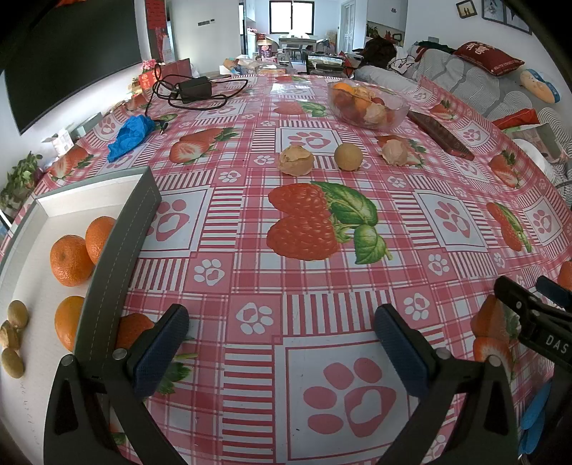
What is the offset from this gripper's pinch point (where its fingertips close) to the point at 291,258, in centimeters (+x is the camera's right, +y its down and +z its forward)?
(0.7, -2.6, 0.3)

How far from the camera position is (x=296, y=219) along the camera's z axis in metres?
0.153

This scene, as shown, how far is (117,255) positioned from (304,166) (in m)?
0.153

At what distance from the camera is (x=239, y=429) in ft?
0.245

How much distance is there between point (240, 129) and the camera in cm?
24.5

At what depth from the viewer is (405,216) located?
0.156m

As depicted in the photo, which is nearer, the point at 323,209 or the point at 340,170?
the point at 323,209

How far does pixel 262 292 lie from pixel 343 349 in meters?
0.054

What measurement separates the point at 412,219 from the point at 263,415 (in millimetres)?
169

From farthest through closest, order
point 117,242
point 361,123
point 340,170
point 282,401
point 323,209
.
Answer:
point 361,123
point 340,170
point 323,209
point 117,242
point 282,401

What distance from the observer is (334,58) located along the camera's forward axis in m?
0.708

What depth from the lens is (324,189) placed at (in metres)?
0.173

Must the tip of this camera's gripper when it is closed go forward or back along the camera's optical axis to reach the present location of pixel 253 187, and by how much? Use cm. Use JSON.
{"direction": "forward", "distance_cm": 4.3}

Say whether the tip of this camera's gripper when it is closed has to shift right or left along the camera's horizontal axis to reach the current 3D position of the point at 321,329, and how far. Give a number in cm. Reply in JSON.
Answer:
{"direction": "right", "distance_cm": 2.1}

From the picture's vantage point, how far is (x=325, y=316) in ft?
0.365

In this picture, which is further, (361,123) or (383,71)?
(383,71)

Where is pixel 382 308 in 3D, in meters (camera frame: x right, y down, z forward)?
(0.050, 0.032, 0.096)

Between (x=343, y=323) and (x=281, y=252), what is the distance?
2.24 inches

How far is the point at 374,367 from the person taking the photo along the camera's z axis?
9.3 centimetres

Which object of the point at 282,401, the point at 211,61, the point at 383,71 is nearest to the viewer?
the point at 282,401

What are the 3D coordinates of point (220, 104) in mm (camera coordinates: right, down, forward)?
(-106, -248, 324)

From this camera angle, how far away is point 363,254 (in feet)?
0.443

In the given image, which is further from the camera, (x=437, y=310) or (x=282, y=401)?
(x=437, y=310)

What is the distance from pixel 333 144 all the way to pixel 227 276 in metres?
0.184

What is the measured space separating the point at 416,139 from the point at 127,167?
396 millimetres

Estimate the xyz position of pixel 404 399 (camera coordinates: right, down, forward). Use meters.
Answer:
(0.064, 0.081, 0.079)

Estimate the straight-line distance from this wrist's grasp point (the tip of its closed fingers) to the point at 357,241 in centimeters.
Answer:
6.4
